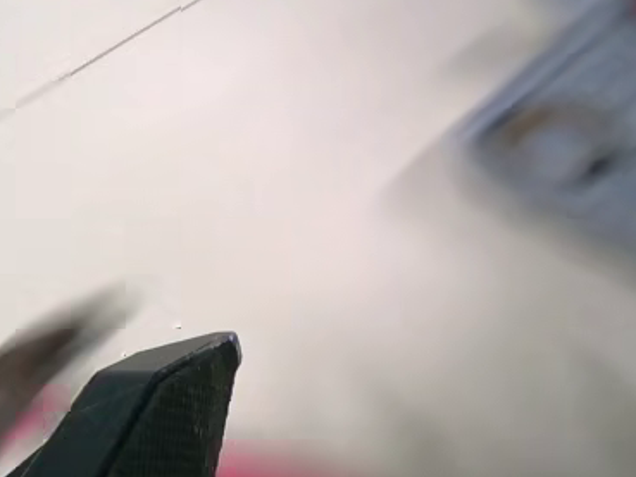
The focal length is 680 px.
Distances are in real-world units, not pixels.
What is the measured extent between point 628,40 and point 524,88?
0.198 ft

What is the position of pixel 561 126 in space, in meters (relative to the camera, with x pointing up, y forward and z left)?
(0.043, 0.253, -0.092)

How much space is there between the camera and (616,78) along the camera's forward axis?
26.7cm

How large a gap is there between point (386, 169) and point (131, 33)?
0.18 metres

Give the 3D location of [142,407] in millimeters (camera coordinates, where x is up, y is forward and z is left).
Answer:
(-18, 71, 18)

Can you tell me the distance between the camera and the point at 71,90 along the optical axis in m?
0.34

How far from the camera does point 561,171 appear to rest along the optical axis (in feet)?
0.78

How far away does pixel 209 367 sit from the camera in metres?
0.09

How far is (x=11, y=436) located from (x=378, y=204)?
0.466 ft

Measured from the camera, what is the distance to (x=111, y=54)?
1.172 ft

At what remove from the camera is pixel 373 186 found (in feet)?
0.85

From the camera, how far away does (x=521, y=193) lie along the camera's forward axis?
0.23m

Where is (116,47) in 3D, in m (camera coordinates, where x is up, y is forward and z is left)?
(0.095, 0.360, 0.099)

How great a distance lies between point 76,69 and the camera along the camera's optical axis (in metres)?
0.35

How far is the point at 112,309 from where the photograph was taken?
0.794 ft
